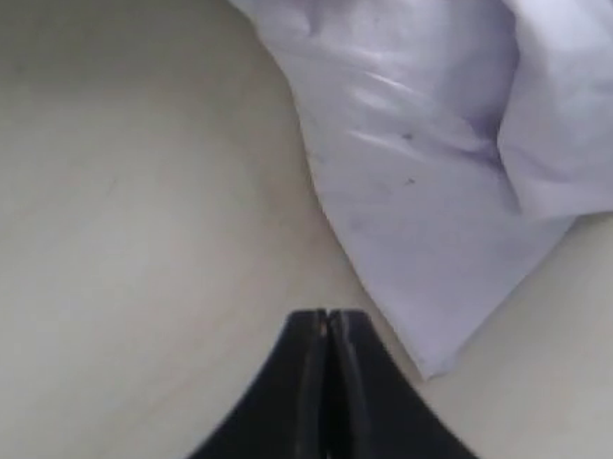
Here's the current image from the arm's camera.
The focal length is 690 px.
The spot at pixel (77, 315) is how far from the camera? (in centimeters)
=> 26.9 cm.
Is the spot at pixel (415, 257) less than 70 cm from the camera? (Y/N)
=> Y.
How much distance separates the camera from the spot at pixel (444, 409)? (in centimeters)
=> 29.0 cm.
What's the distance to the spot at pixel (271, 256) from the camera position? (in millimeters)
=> 279 mm.
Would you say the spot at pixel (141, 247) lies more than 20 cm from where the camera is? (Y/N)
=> Y.
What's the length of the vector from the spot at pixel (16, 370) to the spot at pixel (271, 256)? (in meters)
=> 0.103 m.
